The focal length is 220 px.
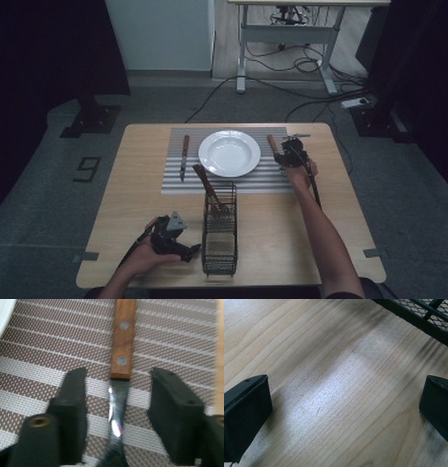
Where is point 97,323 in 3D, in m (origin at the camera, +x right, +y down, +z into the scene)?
(-0.010, -0.042, 0.153)

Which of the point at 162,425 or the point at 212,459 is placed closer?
the point at 212,459

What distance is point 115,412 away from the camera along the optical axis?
4.87 inches

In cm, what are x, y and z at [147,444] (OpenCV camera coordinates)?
(1.8, 3.2, 11.9)

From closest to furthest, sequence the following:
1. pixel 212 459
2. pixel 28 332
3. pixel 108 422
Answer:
pixel 212 459
pixel 108 422
pixel 28 332

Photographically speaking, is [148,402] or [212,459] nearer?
[212,459]

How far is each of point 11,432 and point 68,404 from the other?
0.067 metres

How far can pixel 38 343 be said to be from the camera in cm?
14.5

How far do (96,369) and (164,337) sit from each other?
5.2 centimetres

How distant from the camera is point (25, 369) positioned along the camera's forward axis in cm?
13.7

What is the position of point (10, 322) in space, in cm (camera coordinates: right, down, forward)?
(-7.4, -4.4, 15.4)

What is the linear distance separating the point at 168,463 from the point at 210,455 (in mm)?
51

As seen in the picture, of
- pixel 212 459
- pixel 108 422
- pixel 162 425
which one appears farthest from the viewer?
pixel 108 422

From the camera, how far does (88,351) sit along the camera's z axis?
14.3cm

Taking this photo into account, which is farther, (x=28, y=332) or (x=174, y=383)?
(x=28, y=332)

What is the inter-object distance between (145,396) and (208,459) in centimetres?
6.4

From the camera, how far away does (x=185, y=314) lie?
0.158 m

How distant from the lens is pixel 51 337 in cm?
14.8

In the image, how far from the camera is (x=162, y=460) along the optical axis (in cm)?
11.5

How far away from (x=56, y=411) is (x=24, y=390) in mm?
69

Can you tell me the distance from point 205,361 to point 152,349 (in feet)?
0.110

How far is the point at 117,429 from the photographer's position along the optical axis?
0.119 metres

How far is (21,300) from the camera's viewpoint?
0.163 m
